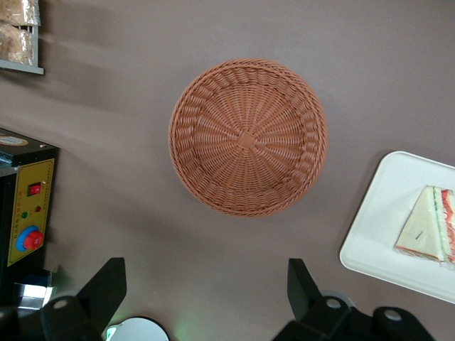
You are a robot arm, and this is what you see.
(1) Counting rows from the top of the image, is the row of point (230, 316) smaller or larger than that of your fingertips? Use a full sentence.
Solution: The row number is larger for point (230, 316).
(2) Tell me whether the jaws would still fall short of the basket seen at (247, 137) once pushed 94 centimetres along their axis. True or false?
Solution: false
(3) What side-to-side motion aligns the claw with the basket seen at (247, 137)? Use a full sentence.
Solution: Lining my fingers up with the basket seen at (247, 137) takes a sideways move of 4.9 centimetres to the right.
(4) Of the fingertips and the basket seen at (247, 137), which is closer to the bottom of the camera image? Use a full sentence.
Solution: The fingertips are nearer the bottom of the camera image than the basket seen at (247, 137).
